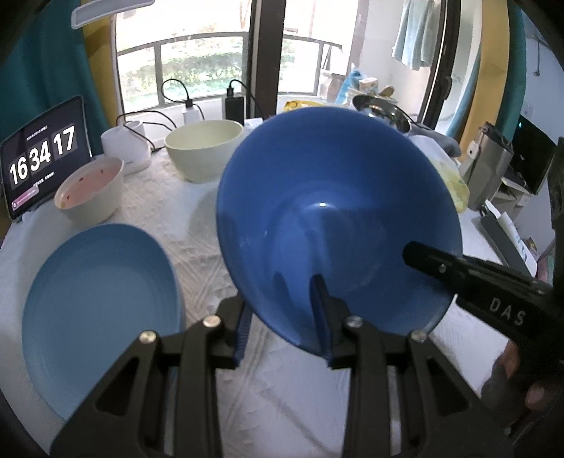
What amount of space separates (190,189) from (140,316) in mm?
189

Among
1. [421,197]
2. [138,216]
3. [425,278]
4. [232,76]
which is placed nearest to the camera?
[425,278]

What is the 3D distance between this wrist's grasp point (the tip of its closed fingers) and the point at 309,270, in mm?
45

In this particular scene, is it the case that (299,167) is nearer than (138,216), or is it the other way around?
(299,167)

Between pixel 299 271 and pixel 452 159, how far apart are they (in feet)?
1.569

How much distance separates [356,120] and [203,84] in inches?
77.78

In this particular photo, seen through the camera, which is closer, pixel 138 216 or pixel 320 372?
pixel 320 372

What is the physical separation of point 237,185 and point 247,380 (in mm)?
138

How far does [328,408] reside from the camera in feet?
0.383

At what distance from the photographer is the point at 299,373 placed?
0.137m

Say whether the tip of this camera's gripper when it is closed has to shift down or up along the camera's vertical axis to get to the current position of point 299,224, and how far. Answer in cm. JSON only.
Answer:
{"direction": "up", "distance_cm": 3.7}

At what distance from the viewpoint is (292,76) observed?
5.956 ft

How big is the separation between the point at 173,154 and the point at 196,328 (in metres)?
0.244

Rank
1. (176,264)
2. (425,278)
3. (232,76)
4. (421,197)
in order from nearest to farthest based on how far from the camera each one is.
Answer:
(425,278) → (421,197) → (176,264) → (232,76)

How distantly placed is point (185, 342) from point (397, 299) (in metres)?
0.140

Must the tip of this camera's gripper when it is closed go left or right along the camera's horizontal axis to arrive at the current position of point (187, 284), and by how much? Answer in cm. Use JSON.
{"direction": "left", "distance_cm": 8.7}

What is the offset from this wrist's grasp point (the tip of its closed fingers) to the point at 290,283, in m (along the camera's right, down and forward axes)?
(0.008, 0.008, 0.029)

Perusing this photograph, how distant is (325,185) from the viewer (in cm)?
18.1

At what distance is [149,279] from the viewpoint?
0.167 m

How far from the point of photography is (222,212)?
0.322 ft

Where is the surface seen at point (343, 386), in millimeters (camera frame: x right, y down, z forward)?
(50, 124, 130)

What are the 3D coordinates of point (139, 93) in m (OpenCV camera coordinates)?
(-1.198, -1.139, 1.276)

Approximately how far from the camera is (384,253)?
16.9 cm

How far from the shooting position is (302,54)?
163.7 cm

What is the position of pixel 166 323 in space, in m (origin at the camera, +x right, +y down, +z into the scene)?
(-0.091, 0.077, 0.144)

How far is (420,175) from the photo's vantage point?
0.147 m

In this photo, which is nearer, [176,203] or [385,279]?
[385,279]
